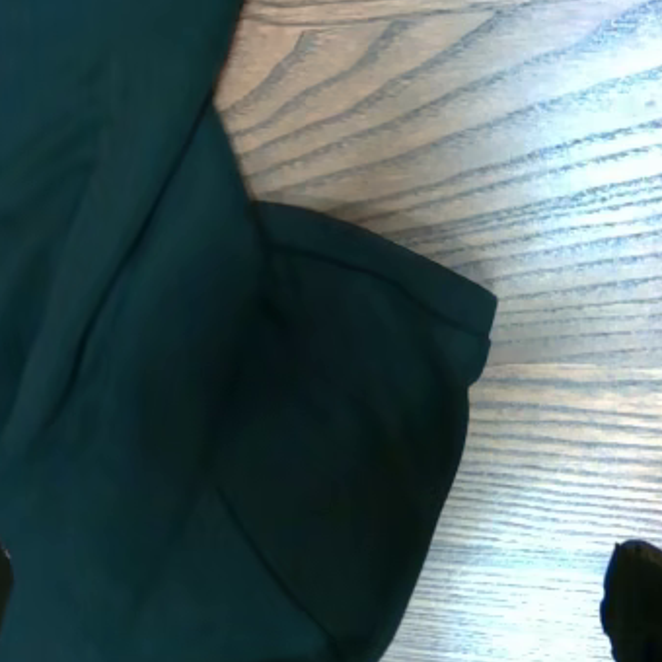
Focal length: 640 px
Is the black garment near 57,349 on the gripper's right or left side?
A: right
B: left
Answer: B: left
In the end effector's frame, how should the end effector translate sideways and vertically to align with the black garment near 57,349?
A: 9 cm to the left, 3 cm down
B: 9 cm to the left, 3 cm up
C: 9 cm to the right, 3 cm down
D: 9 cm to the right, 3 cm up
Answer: A: 9 cm to the left, 3 cm down
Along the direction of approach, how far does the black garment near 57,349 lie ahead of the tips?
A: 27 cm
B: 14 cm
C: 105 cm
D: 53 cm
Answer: B: 14 cm
